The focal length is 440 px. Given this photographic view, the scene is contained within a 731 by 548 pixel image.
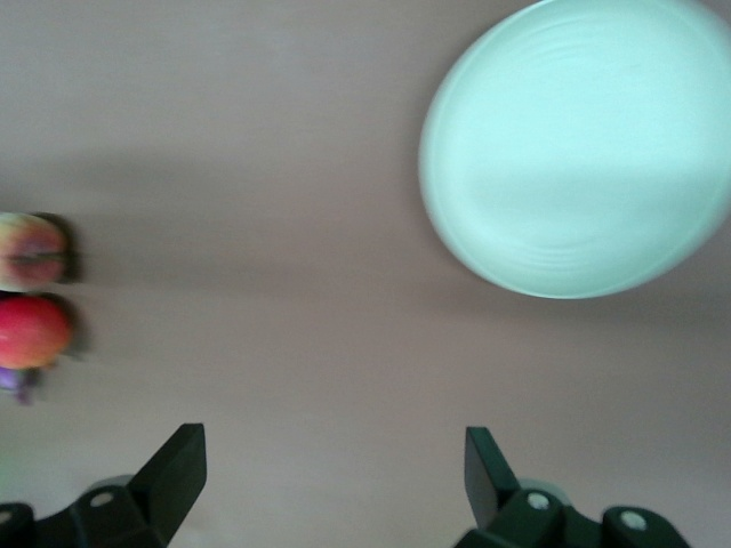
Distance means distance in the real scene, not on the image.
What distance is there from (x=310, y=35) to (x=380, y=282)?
219 mm

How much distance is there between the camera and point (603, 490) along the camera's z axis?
1.499ft

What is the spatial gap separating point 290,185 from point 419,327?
0.181m

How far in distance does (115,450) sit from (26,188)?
0.344m

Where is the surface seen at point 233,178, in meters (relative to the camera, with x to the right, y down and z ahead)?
(-0.125, -0.090, 0.411)

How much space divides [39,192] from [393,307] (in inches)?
15.18

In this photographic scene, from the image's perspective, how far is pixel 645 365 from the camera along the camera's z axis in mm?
401

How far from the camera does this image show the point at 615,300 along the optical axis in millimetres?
386

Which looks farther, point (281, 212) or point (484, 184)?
point (281, 212)

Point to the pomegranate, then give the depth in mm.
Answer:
[33, 330], 456 mm

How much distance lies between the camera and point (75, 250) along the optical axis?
0.473 m

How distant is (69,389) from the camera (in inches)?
21.69

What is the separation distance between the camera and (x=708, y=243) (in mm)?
355

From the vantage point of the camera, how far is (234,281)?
450 mm

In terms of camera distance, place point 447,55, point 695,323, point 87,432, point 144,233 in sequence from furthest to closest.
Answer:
point 87,432
point 144,233
point 695,323
point 447,55

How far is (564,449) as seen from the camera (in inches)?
17.64

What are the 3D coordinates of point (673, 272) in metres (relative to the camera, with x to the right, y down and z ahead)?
(0.256, -0.003, 0.368)

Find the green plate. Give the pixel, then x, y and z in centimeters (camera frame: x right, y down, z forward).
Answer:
(576,147), at (16.3, -10.1, 34.6)

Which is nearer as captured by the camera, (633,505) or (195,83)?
(195,83)
